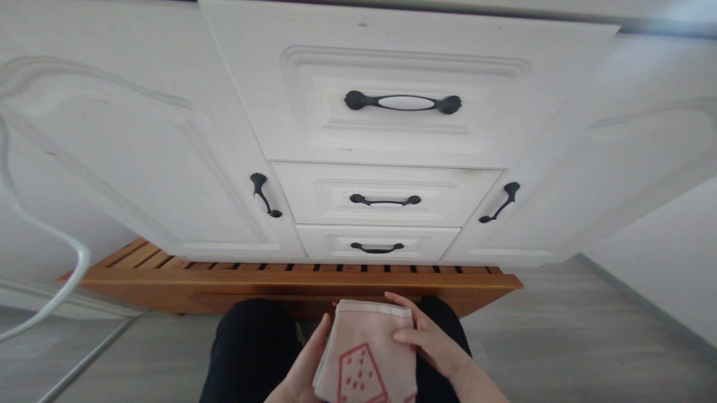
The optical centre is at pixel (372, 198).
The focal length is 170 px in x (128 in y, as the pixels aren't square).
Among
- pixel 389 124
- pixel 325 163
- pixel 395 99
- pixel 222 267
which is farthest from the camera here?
pixel 222 267

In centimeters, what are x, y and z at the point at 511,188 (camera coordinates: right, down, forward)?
(25.7, -2.5, 32.3)

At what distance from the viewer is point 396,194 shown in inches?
13.33

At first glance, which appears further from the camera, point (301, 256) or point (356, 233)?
point (301, 256)

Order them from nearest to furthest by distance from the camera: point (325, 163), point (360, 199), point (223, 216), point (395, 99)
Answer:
point (395, 99) → point (325, 163) → point (360, 199) → point (223, 216)

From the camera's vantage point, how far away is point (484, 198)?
1.162ft

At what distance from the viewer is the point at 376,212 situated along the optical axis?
379 millimetres

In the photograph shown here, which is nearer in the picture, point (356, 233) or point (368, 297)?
point (356, 233)

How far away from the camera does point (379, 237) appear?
0.450 meters

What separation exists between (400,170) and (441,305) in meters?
0.656

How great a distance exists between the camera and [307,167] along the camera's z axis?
11.32 inches

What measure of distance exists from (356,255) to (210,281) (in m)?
0.560

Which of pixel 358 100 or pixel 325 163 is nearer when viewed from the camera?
pixel 358 100

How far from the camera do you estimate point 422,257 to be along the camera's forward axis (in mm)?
535

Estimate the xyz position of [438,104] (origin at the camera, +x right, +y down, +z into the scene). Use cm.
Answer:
(7.3, -14.0, 19.4)

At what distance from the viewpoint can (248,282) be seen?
1.972ft

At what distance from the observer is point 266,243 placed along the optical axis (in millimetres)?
474

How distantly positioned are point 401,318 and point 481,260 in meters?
0.408

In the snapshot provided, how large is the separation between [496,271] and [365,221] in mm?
571

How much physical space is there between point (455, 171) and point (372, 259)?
17.13 inches

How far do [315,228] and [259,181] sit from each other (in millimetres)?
190

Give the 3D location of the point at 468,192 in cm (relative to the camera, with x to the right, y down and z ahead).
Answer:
(18.5, -1.7, 34.1)

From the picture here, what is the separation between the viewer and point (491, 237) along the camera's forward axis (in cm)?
46.6
